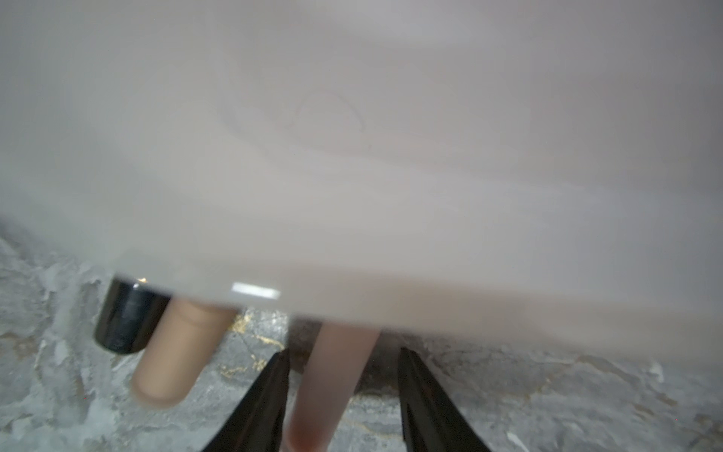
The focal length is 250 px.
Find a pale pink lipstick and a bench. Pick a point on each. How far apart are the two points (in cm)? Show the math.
Pale pink lipstick: pixel (332, 387), depth ≈ 8.4 cm
Bench: pixel (547, 390), depth ≈ 9.7 cm
Gap in the image plane ≈ 8.3 cm
Depth gap = 9.7 − 8.4 = 1.3 cm
Total distance = √(gap in the image plane² + depth gap²) = √(8.3² + 1.3²) = 8.4 cm
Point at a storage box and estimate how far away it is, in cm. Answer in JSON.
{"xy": [352, 156], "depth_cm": 8.6}
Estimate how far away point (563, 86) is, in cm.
7.7
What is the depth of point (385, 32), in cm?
7.9
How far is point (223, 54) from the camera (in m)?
0.084
